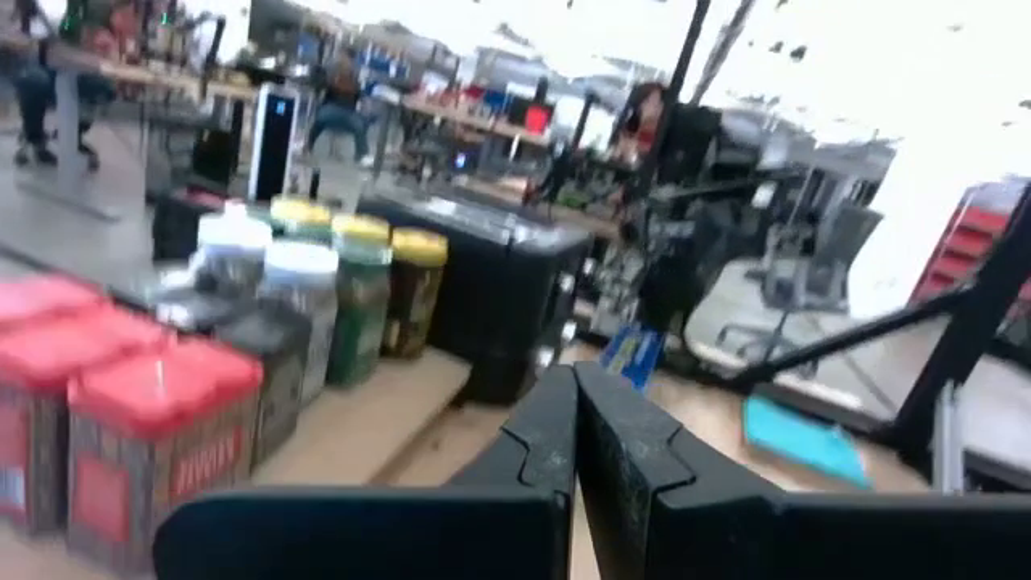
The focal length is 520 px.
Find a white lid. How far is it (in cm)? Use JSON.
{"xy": [292, 256], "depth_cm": 33.1}
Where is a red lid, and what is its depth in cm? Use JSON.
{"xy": [49, 295], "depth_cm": 25.2}
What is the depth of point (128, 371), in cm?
21.6
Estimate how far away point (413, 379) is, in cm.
44.3
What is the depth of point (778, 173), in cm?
56.4
